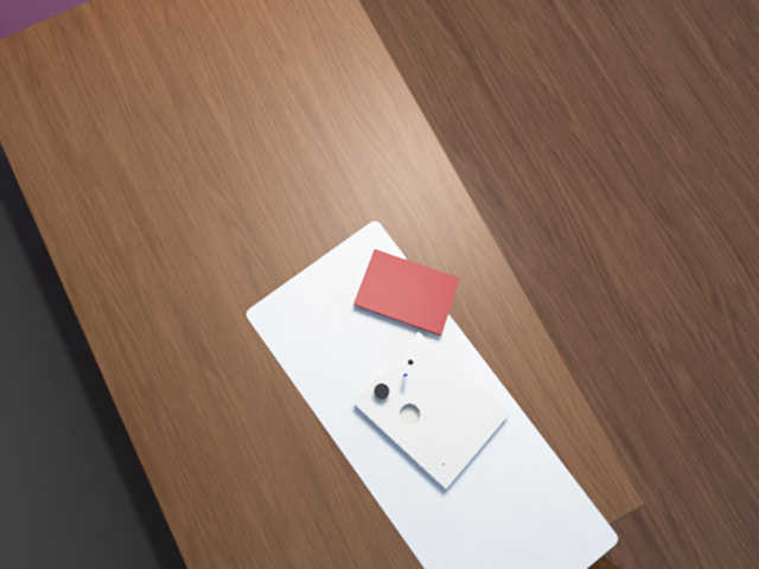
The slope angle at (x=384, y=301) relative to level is 11°.
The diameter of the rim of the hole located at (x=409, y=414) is 0.031 meters.
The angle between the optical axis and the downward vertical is 10°.
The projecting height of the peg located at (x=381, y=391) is 0.014 meters.
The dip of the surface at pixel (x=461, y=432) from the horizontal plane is 0°.
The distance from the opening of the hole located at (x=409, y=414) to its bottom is 0.016 meters.
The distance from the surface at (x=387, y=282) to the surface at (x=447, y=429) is 0.236 meters.
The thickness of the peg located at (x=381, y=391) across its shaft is 0.023 meters.
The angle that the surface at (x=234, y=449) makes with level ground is 0°.
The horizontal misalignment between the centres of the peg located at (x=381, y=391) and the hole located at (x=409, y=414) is 0.053 meters.
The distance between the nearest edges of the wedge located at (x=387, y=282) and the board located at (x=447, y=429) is 0.007 meters.
